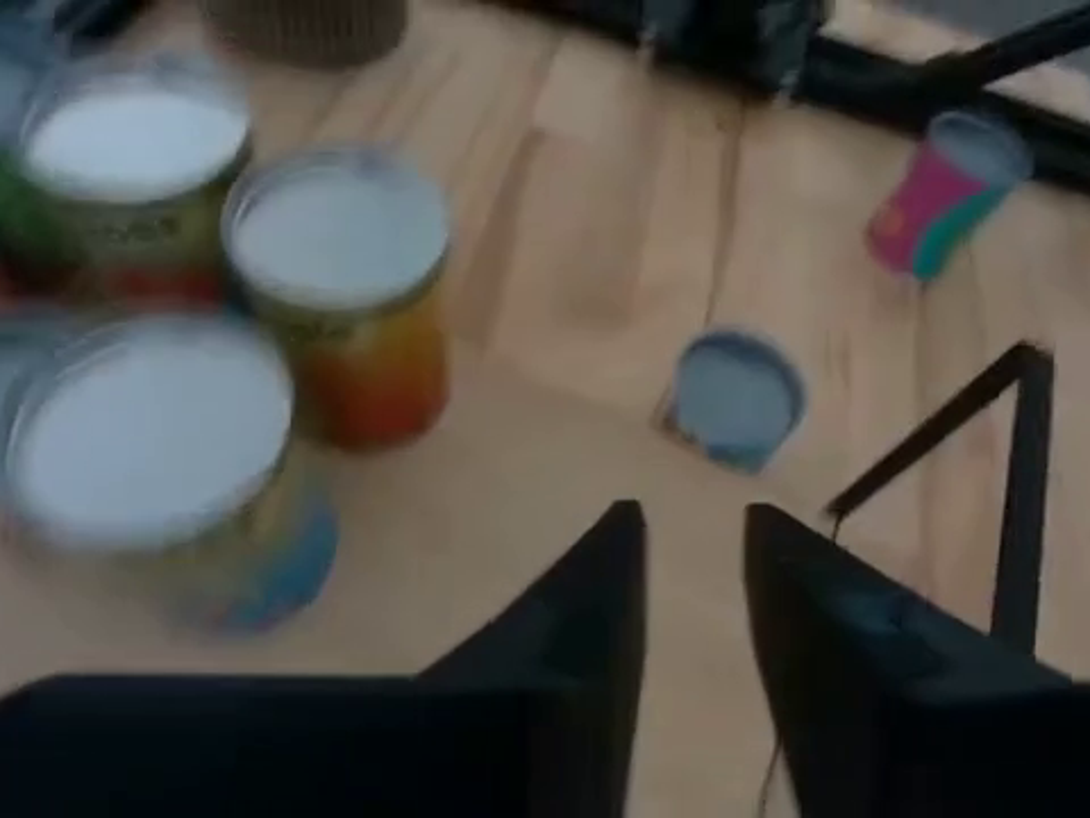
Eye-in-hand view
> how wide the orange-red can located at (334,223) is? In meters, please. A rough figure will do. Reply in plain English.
From the image, the width of the orange-red can located at (334,223) is estimated at 0.06m.
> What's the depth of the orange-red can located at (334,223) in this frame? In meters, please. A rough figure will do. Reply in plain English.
The orange-red can located at (334,223) appears at a camera distance of 0.23m.
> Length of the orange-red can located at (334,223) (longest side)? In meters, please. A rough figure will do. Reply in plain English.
At its longest, the orange-red can located at (334,223) measures roughly 0.11m.
